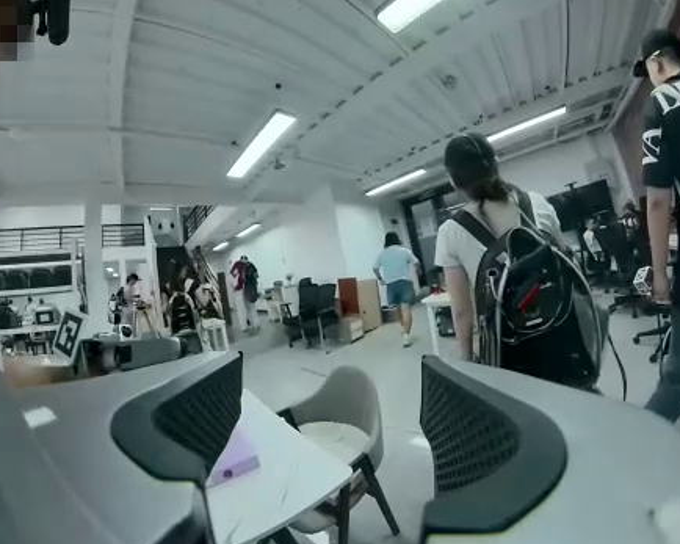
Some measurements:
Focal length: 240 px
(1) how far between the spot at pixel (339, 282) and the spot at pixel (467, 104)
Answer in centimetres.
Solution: Somewhere around 338.1 cm.
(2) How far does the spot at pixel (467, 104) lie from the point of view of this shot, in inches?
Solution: 94.2 in.
